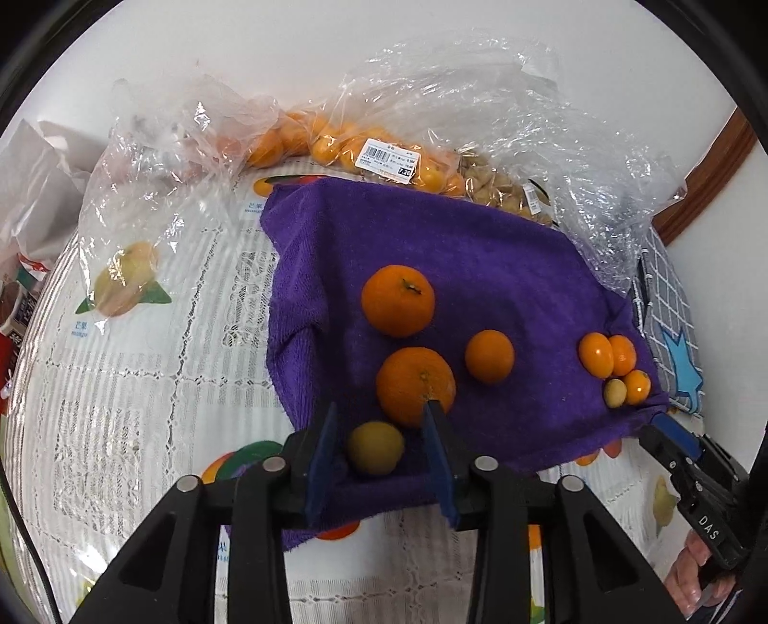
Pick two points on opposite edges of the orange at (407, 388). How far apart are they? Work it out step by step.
Real size: about 3.9 cm
Opposite edges: (379, 403), (449, 368)
Size in the image = sqrt((449 - 379)^2 + (403 - 368)^2) = 78 px
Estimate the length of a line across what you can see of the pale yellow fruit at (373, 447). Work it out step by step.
Real size: about 2.6 cm
Opposite edges: (346, 446), (404, 450)
Size in the image = sqrt((404 - 346)^2 + (450 - 446)^2) = 58 px
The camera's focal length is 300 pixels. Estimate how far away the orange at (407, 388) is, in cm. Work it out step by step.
Depth = focal length * real size / size in the image = 300 * 3.9 / 78 = 15.0 cm
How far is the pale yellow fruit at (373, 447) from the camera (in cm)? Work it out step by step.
Depth = focal length * real size / size in the image = 300 * 2.6 / 58 = 13.4 cm
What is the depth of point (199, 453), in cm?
12.1
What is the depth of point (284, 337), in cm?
12.6
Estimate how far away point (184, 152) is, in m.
0.160
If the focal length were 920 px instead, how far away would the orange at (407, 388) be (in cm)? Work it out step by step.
Depth = focal length * real size / size in the image = 920 * 3.9 / 78 = 46.0 cm
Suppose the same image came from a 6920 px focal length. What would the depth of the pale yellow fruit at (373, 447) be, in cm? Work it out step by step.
Depth = focal length * real size / size in the image = 6920 * 2.6 / 58 = 310.2 cm
